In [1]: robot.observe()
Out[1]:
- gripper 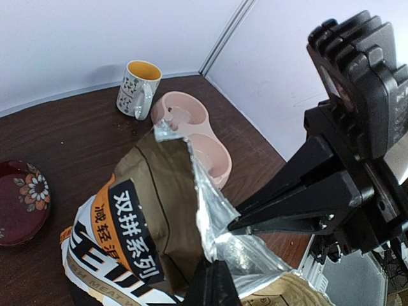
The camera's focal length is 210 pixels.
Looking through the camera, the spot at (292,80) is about 69.2 cm away.
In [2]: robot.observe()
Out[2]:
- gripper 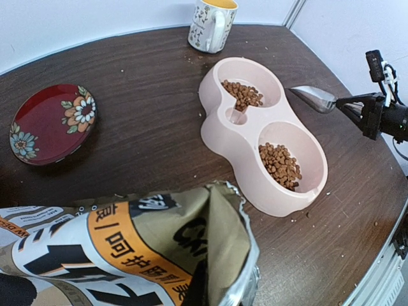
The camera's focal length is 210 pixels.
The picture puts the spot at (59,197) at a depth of 24.2 cm.
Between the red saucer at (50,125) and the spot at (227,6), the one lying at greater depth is the spot at (227,6).
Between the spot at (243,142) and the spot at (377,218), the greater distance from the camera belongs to the spot at (377,218).
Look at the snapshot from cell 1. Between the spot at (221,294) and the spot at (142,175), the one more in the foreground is the spot at (221,294).
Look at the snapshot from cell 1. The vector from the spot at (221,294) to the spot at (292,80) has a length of 76.6 cm.
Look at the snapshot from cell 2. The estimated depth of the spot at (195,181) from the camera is 30.3 cm.
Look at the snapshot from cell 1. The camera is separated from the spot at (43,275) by 22.6 cm.
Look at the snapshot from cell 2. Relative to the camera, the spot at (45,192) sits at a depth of 23.8 cm.
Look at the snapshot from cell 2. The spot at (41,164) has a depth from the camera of 23.2 cm.
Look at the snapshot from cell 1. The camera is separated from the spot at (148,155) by 9.5 cm.
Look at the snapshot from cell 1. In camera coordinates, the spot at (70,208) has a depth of 31.4 cm.
